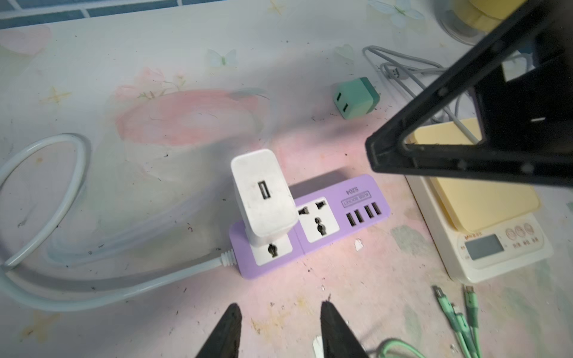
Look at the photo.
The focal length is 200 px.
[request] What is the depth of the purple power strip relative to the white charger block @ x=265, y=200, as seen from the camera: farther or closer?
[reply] farther
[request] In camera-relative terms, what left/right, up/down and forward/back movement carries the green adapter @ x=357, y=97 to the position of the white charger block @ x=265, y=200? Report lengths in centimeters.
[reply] 10.7 cm left, 11.7 cm down and 12.2 cm back
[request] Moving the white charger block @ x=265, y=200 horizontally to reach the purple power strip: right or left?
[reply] right
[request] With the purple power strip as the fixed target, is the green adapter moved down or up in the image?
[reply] down
